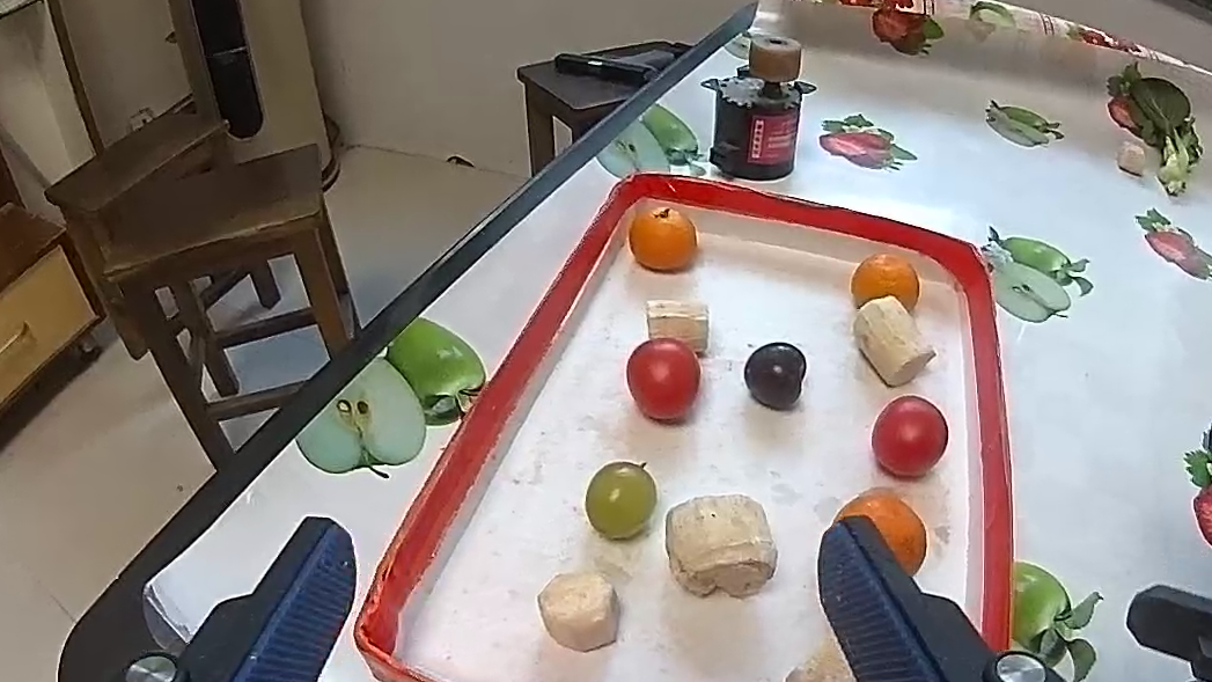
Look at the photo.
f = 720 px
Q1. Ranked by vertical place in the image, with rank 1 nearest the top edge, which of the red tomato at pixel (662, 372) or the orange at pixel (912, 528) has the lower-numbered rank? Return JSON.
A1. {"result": "the red tomato"}

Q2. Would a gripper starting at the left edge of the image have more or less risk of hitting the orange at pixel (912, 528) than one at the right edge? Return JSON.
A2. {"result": "less"}

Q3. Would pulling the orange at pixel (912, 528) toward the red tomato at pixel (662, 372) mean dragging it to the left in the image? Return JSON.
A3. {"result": "yes"}

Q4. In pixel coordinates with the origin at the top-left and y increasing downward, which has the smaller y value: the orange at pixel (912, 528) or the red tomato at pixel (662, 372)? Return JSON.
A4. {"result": "the red tomato"}

